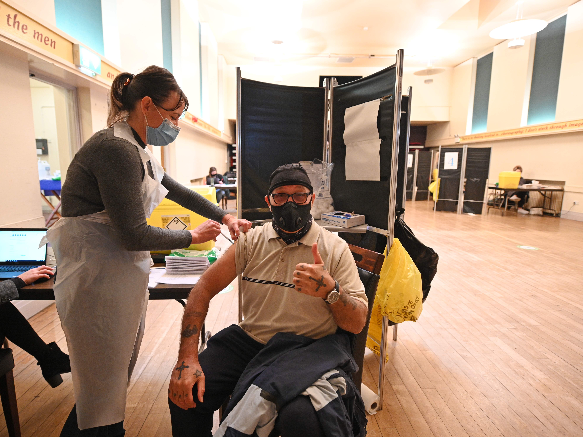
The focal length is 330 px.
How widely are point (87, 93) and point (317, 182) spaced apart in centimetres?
334

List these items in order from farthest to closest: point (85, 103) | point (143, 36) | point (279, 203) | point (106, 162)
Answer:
1. point (143, 36)
2. point (85, 103)
3. point (279, 203)
4. point (106, 162)

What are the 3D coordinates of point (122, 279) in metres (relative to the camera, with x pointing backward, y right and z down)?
(-1.16, -0.61, 0.22)

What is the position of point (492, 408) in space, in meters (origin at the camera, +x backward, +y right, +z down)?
(-1.82, 1.10, 1.05)

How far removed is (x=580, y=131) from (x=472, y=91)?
5344 millimetres

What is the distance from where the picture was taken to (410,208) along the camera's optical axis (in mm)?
10047

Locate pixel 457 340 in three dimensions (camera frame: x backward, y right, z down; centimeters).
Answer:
(-254, 127, 94)

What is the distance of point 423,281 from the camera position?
213 centimetres

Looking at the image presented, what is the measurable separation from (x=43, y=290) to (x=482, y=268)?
4561 mm

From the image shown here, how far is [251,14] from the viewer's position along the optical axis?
26.9ft

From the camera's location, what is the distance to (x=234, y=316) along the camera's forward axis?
285 centimetres

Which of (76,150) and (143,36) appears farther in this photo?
(143,36)

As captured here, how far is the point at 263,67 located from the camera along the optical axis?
506 inches

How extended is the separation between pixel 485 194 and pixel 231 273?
10212 millimetres

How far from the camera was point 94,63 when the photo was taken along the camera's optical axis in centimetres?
349

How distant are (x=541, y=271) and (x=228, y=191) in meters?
6.88

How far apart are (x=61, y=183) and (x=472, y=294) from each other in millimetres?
5969

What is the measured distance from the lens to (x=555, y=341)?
99.7 inches

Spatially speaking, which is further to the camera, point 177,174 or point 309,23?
point 309,23

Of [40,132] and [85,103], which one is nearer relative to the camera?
[85,103]

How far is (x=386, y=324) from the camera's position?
6.08 ft

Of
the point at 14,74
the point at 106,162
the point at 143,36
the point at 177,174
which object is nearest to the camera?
the point at 106,162

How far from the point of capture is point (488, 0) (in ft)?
26.7
